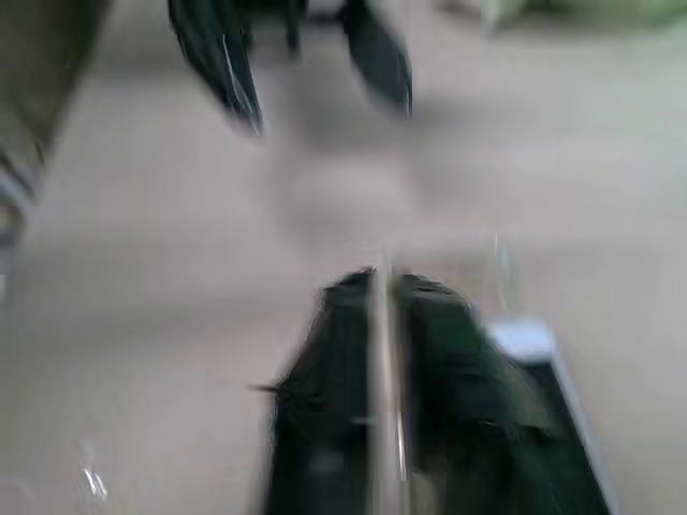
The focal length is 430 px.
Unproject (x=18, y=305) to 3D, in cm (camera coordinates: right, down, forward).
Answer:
(-15.2, 2.3, 20.0)

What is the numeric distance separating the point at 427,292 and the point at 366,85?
0.480ft

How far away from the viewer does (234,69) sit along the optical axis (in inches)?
6.09

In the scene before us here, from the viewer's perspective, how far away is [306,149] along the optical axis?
23.8 centimetres

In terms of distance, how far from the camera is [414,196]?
0.22 meters

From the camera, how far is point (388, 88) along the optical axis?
0.19 m

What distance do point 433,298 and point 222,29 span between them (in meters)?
0.14

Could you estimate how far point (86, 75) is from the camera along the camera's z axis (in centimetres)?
30.4

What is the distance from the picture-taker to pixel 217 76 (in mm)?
155

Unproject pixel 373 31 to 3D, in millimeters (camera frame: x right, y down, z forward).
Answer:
(17, -106, 197)

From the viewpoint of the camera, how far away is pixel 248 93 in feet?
0.50

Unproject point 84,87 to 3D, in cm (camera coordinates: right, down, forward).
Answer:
(-18.0, -12.1, 29.7)

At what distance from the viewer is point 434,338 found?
0.219 ft

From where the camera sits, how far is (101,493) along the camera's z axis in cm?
15.2
